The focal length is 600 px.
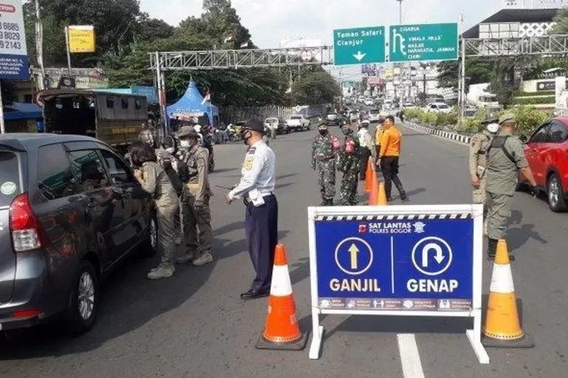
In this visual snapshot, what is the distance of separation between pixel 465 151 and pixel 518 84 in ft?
141

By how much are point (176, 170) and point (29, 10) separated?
191ft

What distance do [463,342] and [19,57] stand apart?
1135 centimetres

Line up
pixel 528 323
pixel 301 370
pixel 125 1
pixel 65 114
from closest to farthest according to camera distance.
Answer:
pixel 301 370 → pixel 528 323 → pixel 65 114 → pixel 125 1

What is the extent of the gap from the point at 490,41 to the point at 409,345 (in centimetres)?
3353

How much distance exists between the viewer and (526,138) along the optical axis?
11.2m

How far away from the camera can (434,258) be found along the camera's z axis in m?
4.32

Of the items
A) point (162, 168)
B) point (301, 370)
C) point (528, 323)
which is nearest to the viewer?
point (301, 370)

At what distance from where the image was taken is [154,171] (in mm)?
6457

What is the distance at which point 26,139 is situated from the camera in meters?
4.64

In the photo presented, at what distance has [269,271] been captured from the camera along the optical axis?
5.75 m

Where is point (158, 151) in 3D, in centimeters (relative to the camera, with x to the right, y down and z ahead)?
(-158, -47, 761)

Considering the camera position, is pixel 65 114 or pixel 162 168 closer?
pixel 162 168

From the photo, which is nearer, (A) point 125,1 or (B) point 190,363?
(B) point 190,363

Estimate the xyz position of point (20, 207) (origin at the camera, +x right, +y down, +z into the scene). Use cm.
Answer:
(-183, 13, 420)

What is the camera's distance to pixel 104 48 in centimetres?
6056

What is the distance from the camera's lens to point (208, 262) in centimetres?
729

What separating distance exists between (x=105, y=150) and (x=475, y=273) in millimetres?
3932

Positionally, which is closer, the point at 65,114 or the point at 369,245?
the point at 369,245

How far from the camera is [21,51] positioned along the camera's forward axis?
12719 millimetres

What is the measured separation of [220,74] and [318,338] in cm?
4117

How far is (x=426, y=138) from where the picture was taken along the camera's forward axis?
1319 inches

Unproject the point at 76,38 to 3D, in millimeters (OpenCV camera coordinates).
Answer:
(-16077, -11625, 46688)
